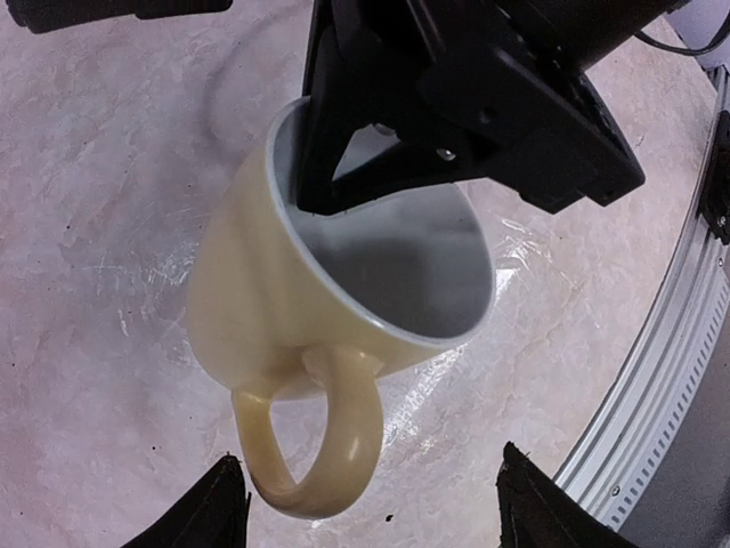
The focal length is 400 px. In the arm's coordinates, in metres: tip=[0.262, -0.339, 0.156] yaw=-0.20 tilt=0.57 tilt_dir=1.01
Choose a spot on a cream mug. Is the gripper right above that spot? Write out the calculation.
Cream mug: at (308, 303)
Where the gripper would land: (316, 377)
Gap right in the picture ≈ -0.015 m
Gap up in the picture ≈ 0.045 m
Picture right, in the arm's axes = (cos(yaw), sin(yaw)) = (cos(-0.20), sin(-0.20)) = (0.980, -0.199)
Picture up, in the arm's axes = (-sin(yaw), cos(yaw)) = (0.199, 0.980)
Move = gap right × picture right + gap up × picture up = -0.015 × (0.980, -0.199) + 0.045 × (0.199, 0.980) = (-0.006, 0.047) m
New position = tip + move = (0.262, -0.339) + (-0.006, 0.047) = (0.256, -0.292) m
Distance to move = √((-0.006)² + 0.047²) = 0.047 m
Lined up (within 0.02 m)? 0.047 ≥ 0.02, so no
